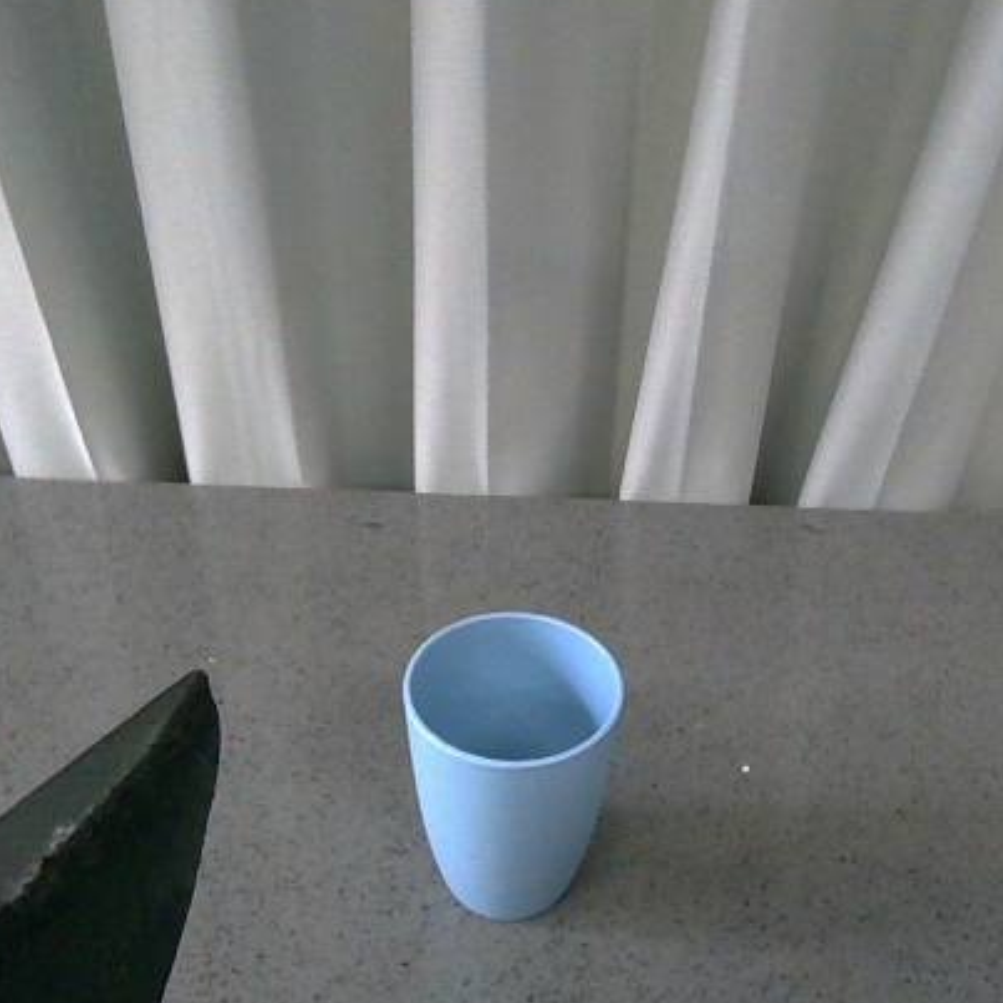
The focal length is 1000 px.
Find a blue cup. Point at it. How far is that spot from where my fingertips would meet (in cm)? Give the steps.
Where the fingertips would meet: pixel (616, 709), depth ≈ 10.2 cm
Blue cup: pixel (511, 695), depth ≈ 40.7 cm
Forward = object depth − fingertip depth = 40.7 − 10.2 = 30.5 cm
Right of the fingertips ≈ -1.6 cm
Down from the fingertips ≈ 5.9 cm
Total distance = √(forward² + right² + down²) = √(30.5² + (-1.6)² + 5.9²) = 31.1 cm
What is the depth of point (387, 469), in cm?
69.4
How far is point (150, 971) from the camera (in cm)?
8.5
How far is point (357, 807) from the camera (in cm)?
44.0
